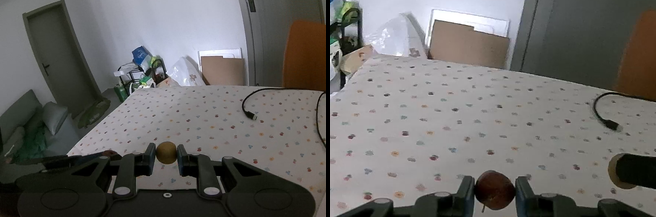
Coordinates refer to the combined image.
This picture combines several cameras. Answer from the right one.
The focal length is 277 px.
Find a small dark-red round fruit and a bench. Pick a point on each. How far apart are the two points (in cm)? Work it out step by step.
Small dark-red round fruit: at (495, 195), depth ≈ 14.4 cm
Bench: at (433, 122), depth ≈ 30.3 cm
Gap across the image ≈ 8.0 cm
Depth gap = 30.3 - 14.4 = 15.9 cm
Distance = √(gap across the image² + depth gap²) = √(8.0² + 15.9²) = 17.8 cm
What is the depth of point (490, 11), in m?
1.55
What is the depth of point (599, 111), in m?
0.39
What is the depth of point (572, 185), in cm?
25.9
